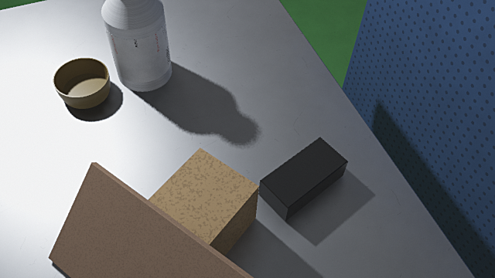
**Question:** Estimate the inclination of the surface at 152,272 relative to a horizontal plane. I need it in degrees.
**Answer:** 44

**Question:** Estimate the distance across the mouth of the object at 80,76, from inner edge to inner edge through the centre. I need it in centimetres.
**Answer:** 5.6

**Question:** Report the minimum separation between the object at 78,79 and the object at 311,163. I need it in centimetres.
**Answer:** 20.0

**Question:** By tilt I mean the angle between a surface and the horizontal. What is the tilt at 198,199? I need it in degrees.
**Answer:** 0

